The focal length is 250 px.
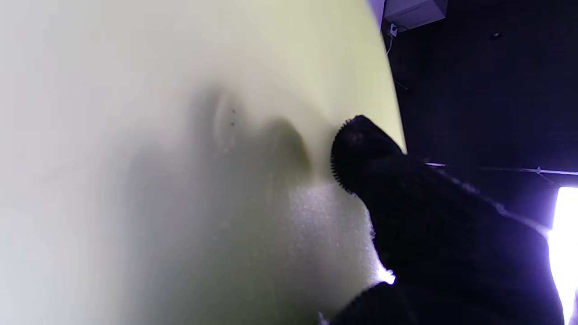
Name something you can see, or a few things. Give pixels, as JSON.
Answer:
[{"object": "sheet", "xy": [180, 135]}]

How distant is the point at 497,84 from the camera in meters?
1.831

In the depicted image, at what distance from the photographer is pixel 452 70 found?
6.976 ft

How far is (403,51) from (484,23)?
0.618 metres

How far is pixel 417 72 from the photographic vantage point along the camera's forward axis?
2.339 metres

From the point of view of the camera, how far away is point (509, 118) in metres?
1.729

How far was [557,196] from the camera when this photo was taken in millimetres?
1252

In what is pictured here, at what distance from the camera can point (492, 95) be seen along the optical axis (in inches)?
72.54

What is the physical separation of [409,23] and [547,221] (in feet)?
5.576

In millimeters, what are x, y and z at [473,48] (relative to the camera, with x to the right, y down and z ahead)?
(1574, -969, 2008)

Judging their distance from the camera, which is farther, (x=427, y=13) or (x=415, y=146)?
(x=415, y=146)

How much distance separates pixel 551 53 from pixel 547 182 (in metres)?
0.882

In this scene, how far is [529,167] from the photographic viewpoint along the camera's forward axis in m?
1.561

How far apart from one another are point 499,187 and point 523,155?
9.97 inches

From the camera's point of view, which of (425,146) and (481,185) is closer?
(481,185)

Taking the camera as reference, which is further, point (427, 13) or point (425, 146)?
point (425, 146)

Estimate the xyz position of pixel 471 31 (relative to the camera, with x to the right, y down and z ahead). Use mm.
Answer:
(1577, -1118, 2034)

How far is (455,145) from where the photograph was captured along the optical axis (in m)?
1.983
